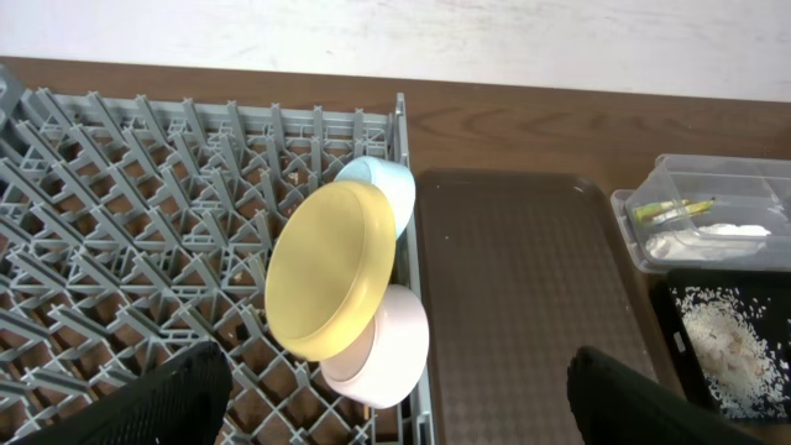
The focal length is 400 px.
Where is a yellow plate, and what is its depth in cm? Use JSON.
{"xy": [330, 265], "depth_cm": 36.2}
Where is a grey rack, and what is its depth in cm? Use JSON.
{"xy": [155, 189], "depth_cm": 51.5}
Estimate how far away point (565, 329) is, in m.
0.499
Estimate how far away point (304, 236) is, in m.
0.407
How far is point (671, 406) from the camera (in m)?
0.065
